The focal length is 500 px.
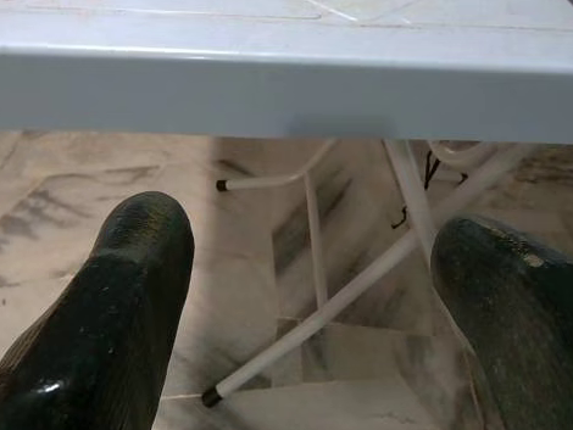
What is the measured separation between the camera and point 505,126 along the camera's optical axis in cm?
22.1

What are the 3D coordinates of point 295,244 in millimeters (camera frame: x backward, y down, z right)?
(-1034, 61, 19)

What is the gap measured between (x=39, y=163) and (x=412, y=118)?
1161 millimetres

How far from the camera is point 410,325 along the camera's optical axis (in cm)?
93.5

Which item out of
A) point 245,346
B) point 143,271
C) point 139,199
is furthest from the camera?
point 245,346

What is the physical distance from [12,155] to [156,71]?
1173 mm

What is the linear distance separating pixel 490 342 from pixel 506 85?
157mm

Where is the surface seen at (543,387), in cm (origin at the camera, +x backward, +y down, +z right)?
(-6.8, 2.4, 3.5)

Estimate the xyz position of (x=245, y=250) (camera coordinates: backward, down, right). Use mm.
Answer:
(-1022, 73, -84)

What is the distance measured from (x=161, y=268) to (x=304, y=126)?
14.7 centimetres

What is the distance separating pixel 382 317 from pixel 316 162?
35.4cm

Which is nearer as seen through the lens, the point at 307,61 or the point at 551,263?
the point at 551,263

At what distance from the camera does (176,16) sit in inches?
8.41

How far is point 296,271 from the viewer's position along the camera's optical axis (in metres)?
0.99

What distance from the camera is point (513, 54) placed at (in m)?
0.21

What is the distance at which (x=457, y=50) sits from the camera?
20.9 cm

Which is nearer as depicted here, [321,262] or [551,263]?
[551,263]

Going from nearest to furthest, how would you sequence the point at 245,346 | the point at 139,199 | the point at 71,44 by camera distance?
the point at 139,199
the point at 71,44
the point at 245,346

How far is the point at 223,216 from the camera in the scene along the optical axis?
1.08m

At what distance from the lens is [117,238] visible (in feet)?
0.27

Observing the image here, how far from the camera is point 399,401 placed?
2.821ft

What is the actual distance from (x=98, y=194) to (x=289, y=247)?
1.493ft

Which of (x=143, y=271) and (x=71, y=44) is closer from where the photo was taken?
(x=143, y=271)
